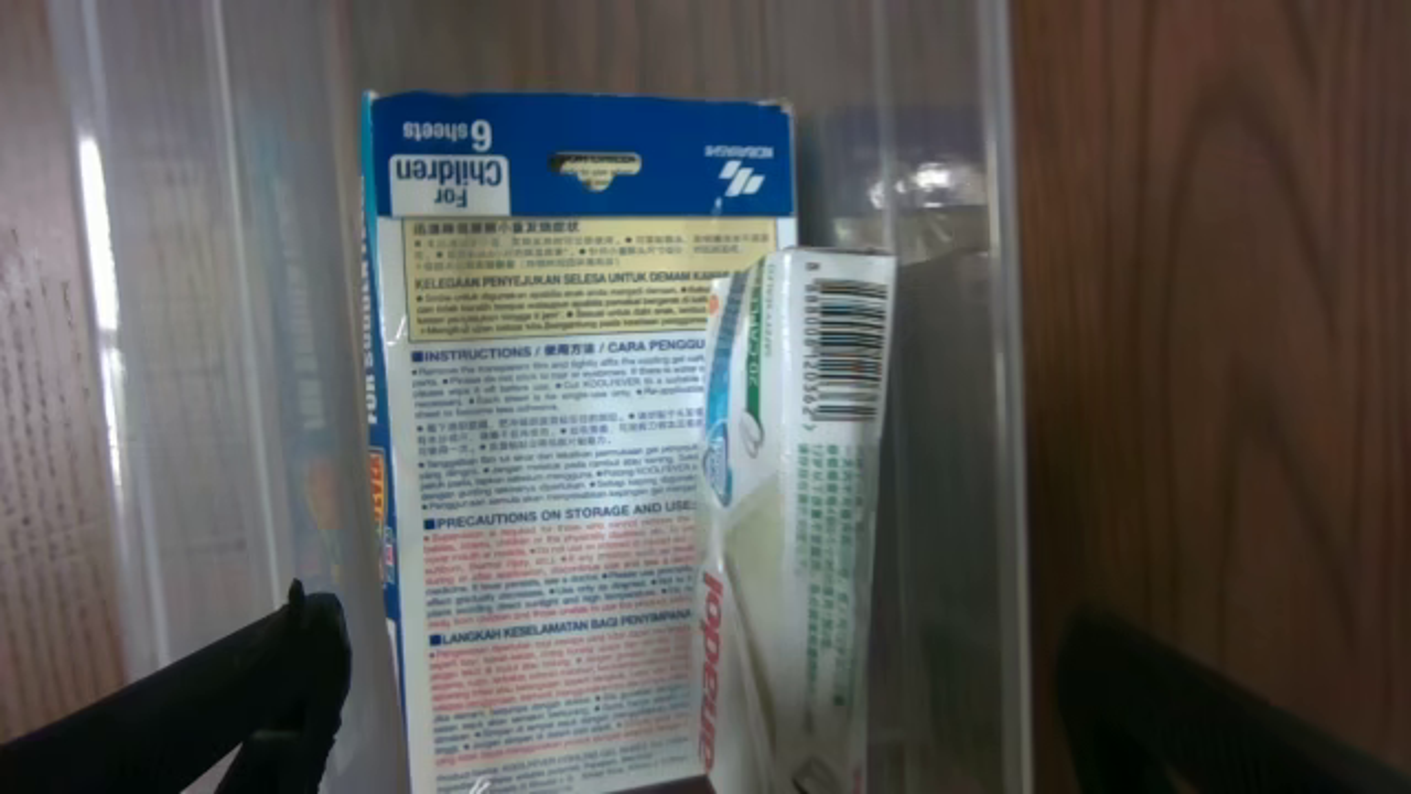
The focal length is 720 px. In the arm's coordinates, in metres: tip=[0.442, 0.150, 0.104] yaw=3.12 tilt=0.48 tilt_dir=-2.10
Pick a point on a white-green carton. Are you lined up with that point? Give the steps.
White-green carton: pixel (801, 312)
Going straight down, the gripper lands at: (618, 534)
Error right in the picture ≈ 0.027 m
Error up in the picture ≈ 0.050 m
Picture right, in the arm's axes = (cos(yaw), sin(yaw)) = (cos(3.12), sin(3.12)) = (-1.000, 0.022)
Picture up, in the arm's axes = (-sin(yaw), cos(yaw)) = (-0.022, -1.000)
Move = error right · picture right + error up · picture up = 0.027 · (-1.000, 0.022) + 0.050 · (-0.022, -1.000) = (-0.028, -0.049) m
New position = tip + move = (0.442, 0.150) + (-0.028, -0.049) = (0.414, 0.101) m
Length of the move = √((-0.028)² + (-0.049)²) = 0.056 m
Lined up (within 0.02 m)? 0.056 ≥ 0.02, so no
